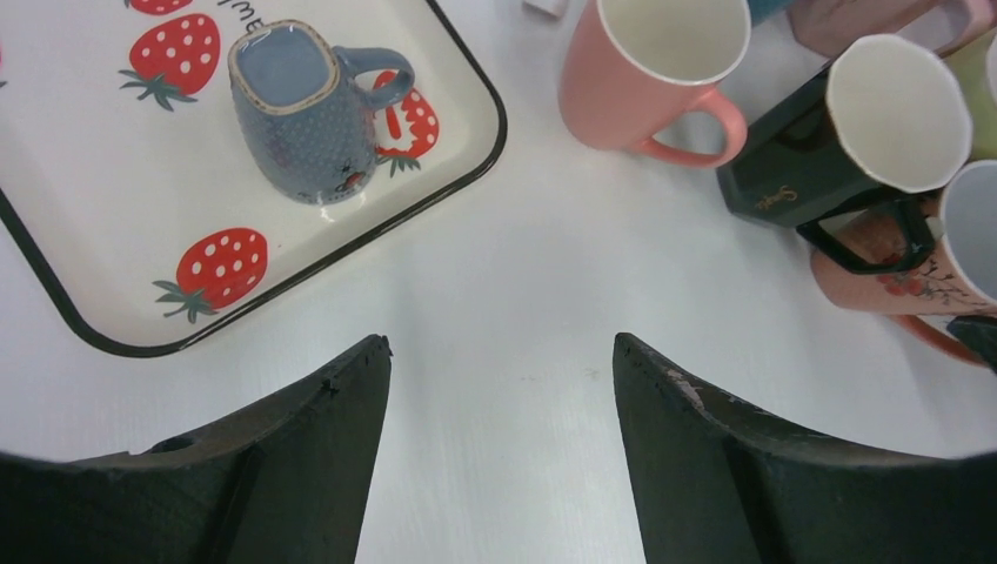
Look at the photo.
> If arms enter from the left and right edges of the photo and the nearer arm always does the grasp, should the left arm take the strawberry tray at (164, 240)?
yes
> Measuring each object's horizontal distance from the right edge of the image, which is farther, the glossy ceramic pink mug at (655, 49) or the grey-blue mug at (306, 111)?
the grey-blue mug
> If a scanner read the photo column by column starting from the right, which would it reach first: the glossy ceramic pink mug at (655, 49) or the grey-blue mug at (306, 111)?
the glossy ceramic pink mug
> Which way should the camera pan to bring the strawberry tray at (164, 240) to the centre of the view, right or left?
left
